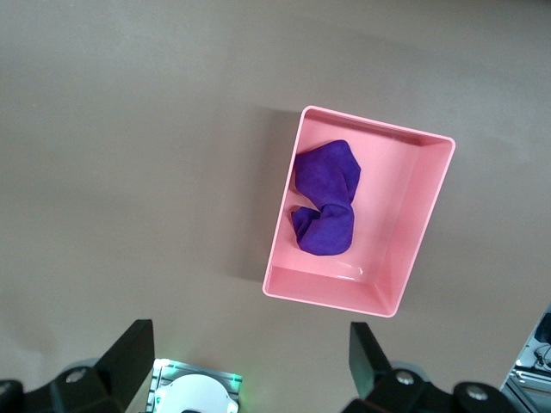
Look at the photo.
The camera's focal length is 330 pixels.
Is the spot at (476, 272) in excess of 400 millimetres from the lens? Yes
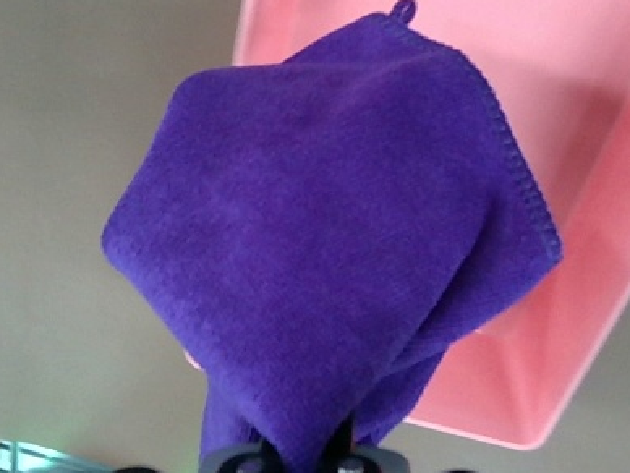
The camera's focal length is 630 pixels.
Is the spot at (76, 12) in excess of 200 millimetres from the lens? Yes
